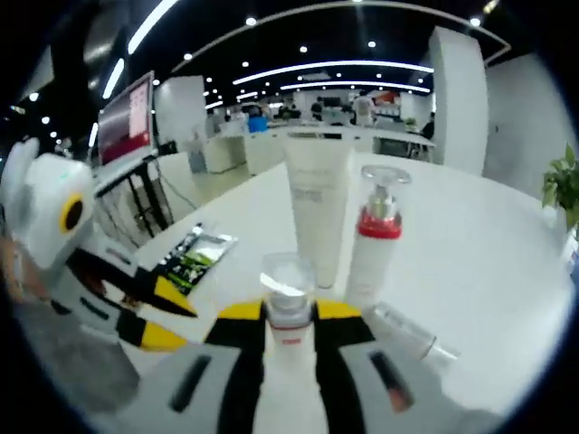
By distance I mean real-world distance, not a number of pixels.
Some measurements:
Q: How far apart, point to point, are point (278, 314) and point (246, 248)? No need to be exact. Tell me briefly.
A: Somewhere around 242 millimetres.
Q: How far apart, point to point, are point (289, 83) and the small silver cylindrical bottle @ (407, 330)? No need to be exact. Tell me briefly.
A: Somewhere around 5577 millimetres.
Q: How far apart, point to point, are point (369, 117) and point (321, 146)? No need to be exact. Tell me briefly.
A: Somewhere around 4139 millimetres.
